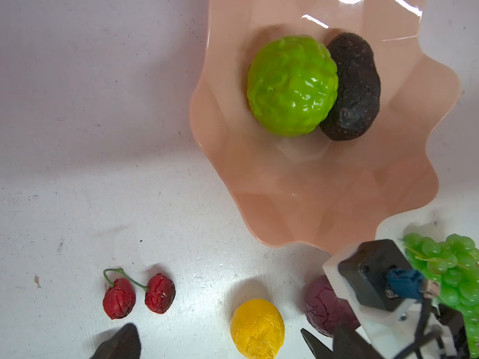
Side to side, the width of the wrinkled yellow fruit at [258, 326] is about 5.2 centimetres.
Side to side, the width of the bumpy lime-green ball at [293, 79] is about 7.2 centimetres.
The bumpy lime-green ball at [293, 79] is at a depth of 17.6 centimetres.
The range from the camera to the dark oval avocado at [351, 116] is 21.0 centimetres.
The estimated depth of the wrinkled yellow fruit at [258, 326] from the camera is 21.8 centimetres.
